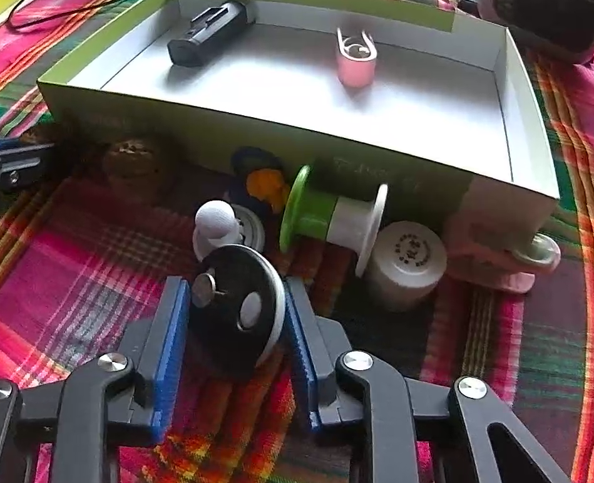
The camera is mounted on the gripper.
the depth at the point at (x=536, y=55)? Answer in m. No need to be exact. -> 0.24m
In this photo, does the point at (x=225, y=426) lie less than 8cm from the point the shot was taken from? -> no
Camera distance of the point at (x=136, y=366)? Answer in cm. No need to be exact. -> 8cm
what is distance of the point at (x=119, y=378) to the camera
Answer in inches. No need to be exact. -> 3in
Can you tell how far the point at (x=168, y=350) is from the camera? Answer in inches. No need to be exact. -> 3in
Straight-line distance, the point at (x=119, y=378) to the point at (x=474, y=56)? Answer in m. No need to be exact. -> 0.26m
